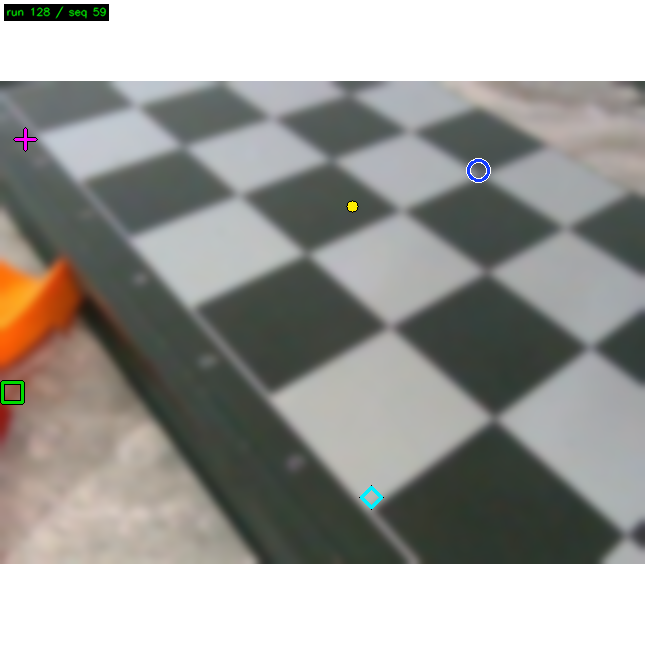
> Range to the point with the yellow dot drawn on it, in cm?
About 21 cm from the camera.
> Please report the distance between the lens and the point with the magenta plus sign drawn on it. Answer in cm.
Estimated at 24 cm.
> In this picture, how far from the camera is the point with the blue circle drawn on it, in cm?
The camera is 22 cm from the point with the blue circle drawn on it.
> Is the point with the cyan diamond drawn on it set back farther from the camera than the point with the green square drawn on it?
No.
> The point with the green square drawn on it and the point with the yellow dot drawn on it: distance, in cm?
The distance is about 13 cm.
